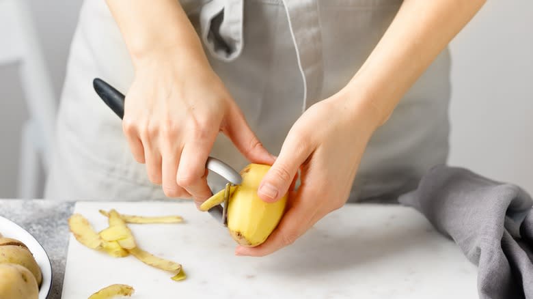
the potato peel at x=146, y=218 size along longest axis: 0.081 m
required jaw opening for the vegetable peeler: 0.052 m
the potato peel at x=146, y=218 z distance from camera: 1.017 m
